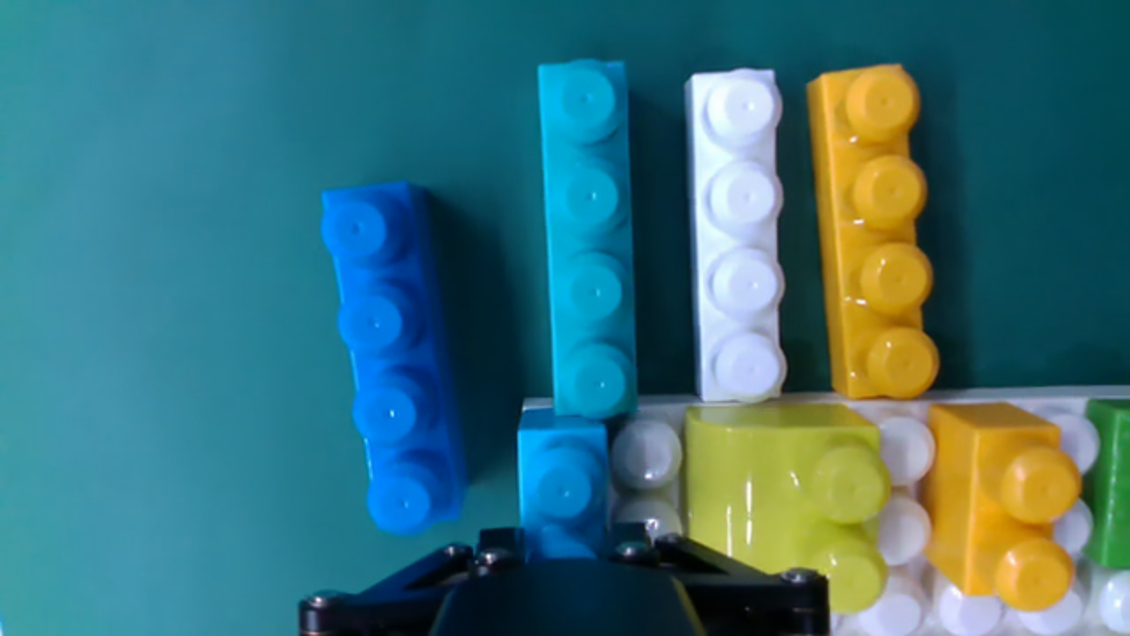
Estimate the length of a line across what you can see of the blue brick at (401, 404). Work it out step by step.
True span ≈ 12.0 cm
Edge pixels: (369, 186), (421, 530)
Span in pixels = √((421 - 369)² + (530 - 186)²) = 348 px
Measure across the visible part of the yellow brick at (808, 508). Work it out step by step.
True span ≈ 6.7 cm
Edge pixels: (687, 508), (880, 508)
Span in pixels = 880 - 687 = 193 px
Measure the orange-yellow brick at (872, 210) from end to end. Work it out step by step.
True span ≈ 12.1 cm
Edge pixels: (861, 69), (888, 397)
Span in pixels = √((888 - 861)² + (397 - 69)²) = 329 px
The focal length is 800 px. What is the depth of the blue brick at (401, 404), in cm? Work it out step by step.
Distance from the camera = focal length × true span / span in pixels = 800 × 12.0 / 348 = 27.6 cm
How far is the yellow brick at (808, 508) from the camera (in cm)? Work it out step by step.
Distance from the camera = focal length × true span / span in pixels = 800 × 6.7 / 193 = 27.8 cm
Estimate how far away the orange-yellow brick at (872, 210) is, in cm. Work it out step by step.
Distance from the camera = focal length × true span / span in pixels = 800 × 12.1 / 329 = 29.4 cm
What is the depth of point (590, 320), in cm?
27.4
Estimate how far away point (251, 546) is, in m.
0.34
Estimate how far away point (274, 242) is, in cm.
32.4
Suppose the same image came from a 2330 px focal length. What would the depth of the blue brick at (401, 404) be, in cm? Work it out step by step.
Distance from the camera = focal length × true span / span in pixels = 2330 × 12.0 / 348 = 80.3 cm
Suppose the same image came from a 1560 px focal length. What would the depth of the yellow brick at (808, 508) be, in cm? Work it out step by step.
Distance from the camera = focal length × true span / span in pixels = 1560 × 6.7 / 193 = 54.2 cm
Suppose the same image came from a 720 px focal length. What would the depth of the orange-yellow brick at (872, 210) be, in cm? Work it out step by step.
Distance from the camera = focal length × true span / span in pixels = 720 × 12.1 / 329 = 26.5 cm
